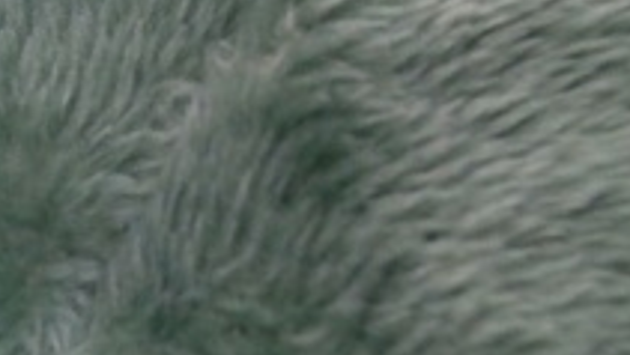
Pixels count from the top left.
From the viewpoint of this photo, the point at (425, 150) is 61 millimeters away.
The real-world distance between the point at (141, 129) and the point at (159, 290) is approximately 16 millimeters.
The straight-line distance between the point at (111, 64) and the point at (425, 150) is 33 millimeters.
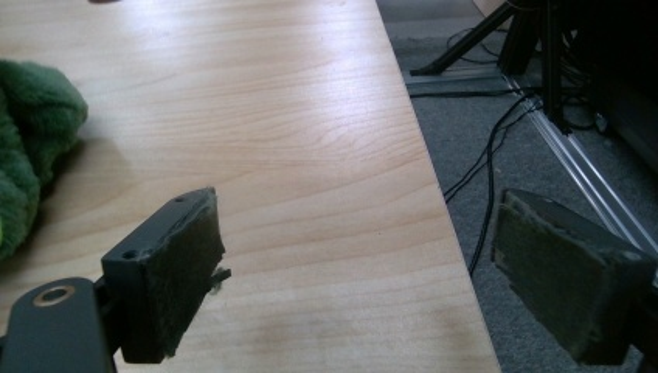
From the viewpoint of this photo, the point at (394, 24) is 1600 millimeters away.
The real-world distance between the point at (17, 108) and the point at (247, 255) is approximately 121 millimeters.
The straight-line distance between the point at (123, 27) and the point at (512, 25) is 1300 millimeters.
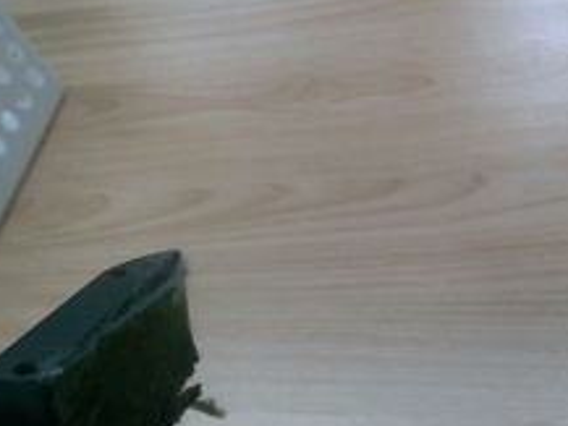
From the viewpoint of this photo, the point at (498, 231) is 198 millimeters away.
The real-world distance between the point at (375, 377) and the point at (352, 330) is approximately 20 millimeters.
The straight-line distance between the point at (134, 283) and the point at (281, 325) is 127 millimeters.
